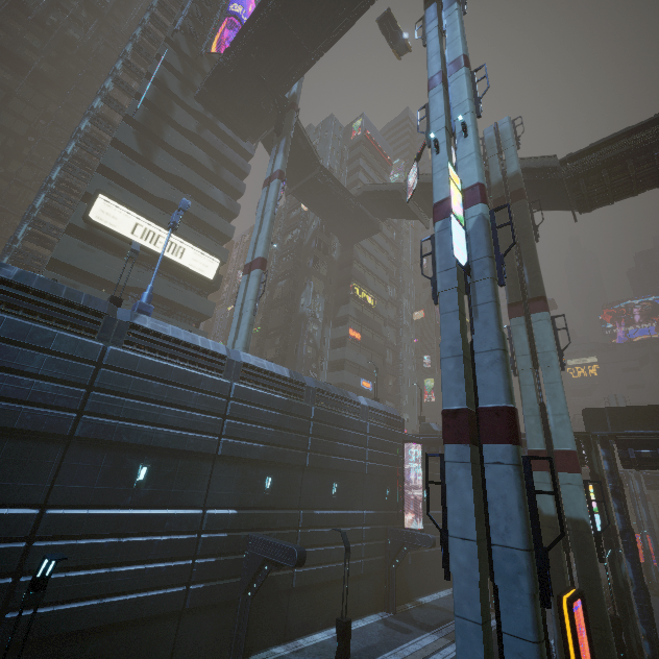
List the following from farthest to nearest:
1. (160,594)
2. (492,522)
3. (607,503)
(607,503), (160,594), (492,522)

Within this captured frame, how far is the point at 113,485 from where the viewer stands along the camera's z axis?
42.6 ft

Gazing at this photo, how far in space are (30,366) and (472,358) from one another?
51.0 feet

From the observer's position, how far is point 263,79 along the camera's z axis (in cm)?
3058

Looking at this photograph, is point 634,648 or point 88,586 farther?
point 634,648

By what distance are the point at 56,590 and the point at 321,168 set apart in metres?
38.0

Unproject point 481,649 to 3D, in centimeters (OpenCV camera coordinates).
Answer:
(377, 794, 831)

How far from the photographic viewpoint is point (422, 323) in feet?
221

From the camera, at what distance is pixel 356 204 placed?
40937 millimetres

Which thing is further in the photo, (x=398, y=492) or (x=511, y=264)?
(x=398, y=492)

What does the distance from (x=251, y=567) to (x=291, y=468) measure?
5.16 m

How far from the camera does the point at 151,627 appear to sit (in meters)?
12.9

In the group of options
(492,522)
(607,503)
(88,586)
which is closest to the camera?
(492,522)

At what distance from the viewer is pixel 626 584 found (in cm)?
2072

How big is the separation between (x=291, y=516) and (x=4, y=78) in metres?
67.5

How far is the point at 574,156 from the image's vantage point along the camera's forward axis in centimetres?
2356

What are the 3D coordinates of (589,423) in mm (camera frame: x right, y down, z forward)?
(21053, 7617, 27070)

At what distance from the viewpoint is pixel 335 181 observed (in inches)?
1514

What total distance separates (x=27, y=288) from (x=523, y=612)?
18.7 m

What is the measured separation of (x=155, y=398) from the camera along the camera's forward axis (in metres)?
14.6

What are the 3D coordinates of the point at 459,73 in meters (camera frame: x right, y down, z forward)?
(6.52, -12.86, 16.76)

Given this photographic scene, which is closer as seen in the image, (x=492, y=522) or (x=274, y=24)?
(x=492, y=522)

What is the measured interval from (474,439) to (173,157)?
34135 millimetres
